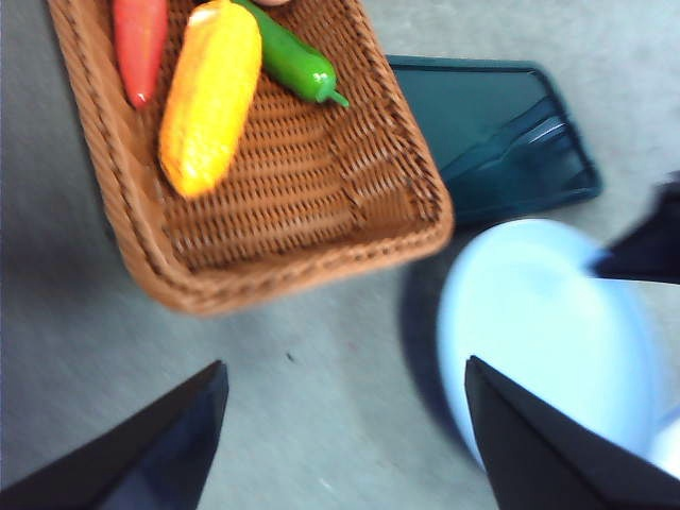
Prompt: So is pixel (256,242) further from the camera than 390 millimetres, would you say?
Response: No.

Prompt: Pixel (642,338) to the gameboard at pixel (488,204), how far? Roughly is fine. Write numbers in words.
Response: No gameboard in view.

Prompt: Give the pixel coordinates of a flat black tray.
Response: (489,128)

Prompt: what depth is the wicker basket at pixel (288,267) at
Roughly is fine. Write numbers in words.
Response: Two hundred forty-seven millimetres.

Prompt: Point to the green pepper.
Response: (292,58)

